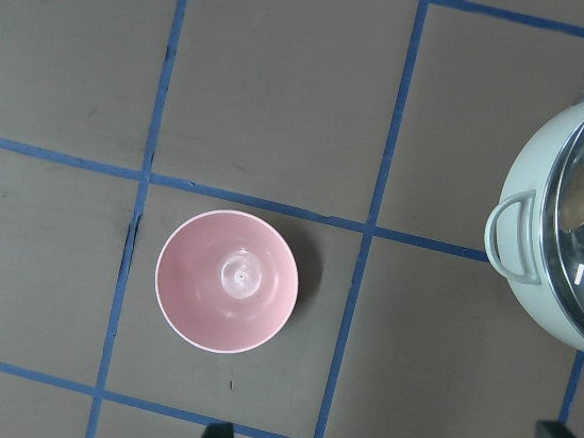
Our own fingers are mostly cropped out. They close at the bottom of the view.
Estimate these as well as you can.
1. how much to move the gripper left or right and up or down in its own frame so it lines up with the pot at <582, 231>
right by 20.5 centimetres, up by 5.0 centimetres
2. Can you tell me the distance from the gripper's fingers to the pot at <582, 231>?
36.0 centimetres
